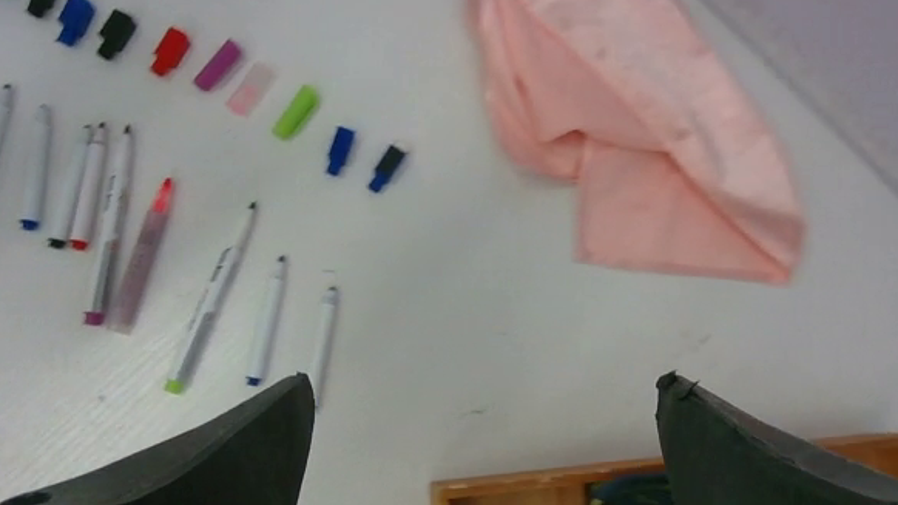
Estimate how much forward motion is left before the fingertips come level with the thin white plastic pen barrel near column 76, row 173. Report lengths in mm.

232 mm

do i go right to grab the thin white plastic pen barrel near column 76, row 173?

no

